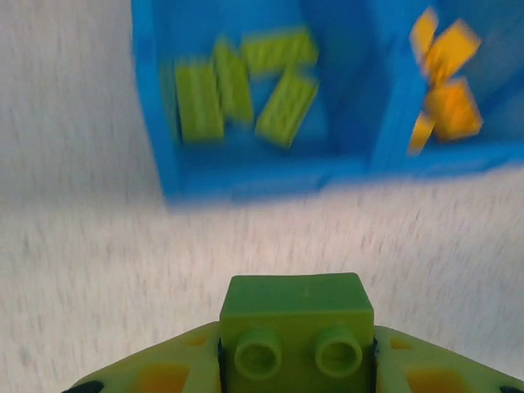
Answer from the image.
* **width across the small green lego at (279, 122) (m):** 0.03
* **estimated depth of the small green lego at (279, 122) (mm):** 297
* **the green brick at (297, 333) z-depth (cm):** 7
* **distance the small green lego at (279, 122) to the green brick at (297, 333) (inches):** 10
